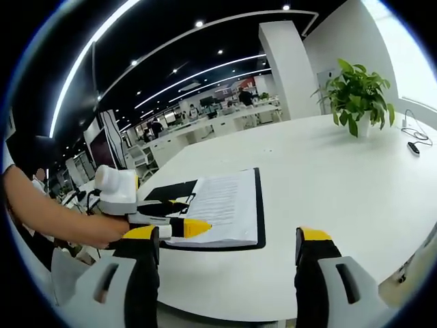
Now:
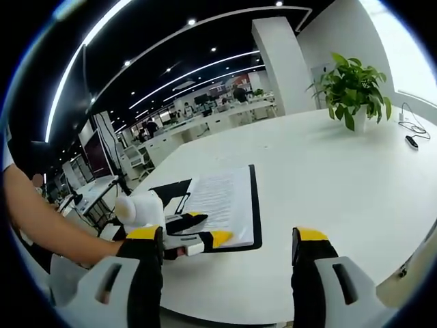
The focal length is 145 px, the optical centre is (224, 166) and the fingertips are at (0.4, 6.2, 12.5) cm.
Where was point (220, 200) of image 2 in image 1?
[225, 200]
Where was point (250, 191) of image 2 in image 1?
[255, 193]
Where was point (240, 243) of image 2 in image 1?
[244, 242]
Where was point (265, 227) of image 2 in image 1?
[269, 227]
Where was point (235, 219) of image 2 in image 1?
[239, 218]
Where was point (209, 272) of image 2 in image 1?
[213, 271]
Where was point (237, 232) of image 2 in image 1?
[241, 231]
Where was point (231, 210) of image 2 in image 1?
[236, 210]
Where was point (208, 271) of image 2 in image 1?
[212, 269]
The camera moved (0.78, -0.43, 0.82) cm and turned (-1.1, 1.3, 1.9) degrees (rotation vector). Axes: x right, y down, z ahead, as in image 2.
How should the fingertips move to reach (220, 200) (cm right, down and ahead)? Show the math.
In image 1: (225, 200)
Lens distortion: small
Corrected for the turn = (225, 200) rotated by (1.1, -1.3, -1.9) degrees = (223, 197)
Parallax in x = 223 - 220 = 3 px, too small to triangulate
Estimated depth: about 36.8 cm
Right of the camera: about -0.8 cm
Down from the camera: about 8.7 cm
From the fingertips = (right, down, depth) - fingertips = (-0.8, 8.7, 36.8) - (0.4, 6.2, 12.5) = (-1.2, 2.5, 24.3) cm
Between the fingers? no
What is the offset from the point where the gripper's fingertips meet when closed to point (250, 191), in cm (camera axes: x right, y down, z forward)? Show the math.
In image 1: (255, 193)
Lens distortion: small
Corrected for the turn = (255, 193) rotated by (1.1, -1.3, -1.9) degrees = (252, 189)
Parallax in x = 252 - 250 = 2 px, too small to triangulate
Estimated depth: about 36.2 cm
Right of the camera: about 6.9 cm
Down from the camera: about 6.3 cm
From the fingertips = (right, down, depth) - fingertips = (6.9, 6.3, 36.2) - (0.4, 6.2, 12.5) = (6.5, 0.1, 23.7) cm
Between the fingers? no
